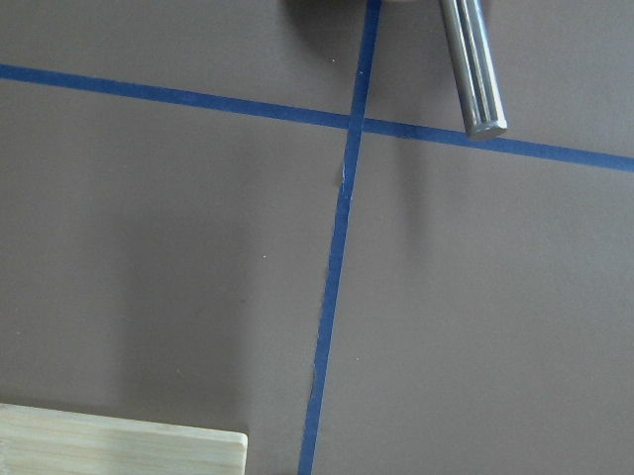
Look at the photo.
depth to the spot at pixel x=488, y=320 (centimetres)	34.0
3D dist the spot at pixel x=49, y=93 to the spot at pixel x=20, y=427 (centimetres)	23.6
true distance the spot at pixel x=59, y=433 to the spot at pixel x=122, y=48 (centimetres)	27.5
camera range to the spot at pixel x=59, y=433 (centimetres)	32.0
the spot at pixel x=49, y=93 z-depth (centimetres)	32.4
depth at the spot at pixel x=361, y=86 (centimetres)	33.0
